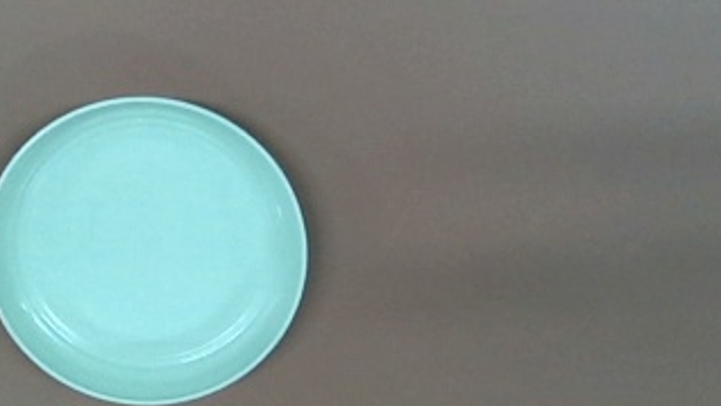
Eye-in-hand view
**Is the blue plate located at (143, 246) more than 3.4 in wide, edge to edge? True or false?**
True

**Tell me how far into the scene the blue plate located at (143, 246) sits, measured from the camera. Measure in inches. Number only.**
22

